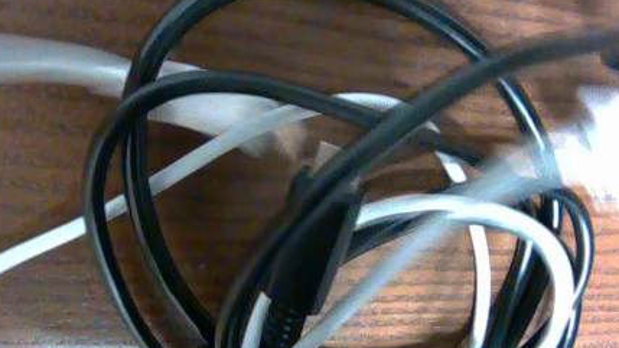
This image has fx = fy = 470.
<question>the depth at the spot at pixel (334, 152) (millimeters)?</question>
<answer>roughly 93 mm</answer>
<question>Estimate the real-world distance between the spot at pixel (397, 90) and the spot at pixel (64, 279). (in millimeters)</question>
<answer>roughly 75 mm</answer>
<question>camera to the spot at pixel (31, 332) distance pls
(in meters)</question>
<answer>roughly 0.08 m</answer>
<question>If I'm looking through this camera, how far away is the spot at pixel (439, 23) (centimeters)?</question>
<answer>roughly 9 cm</answer>
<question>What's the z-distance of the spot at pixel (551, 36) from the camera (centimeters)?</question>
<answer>roughly 11 cm</answer>
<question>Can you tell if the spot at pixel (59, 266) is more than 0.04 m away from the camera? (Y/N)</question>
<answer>Y</answer>
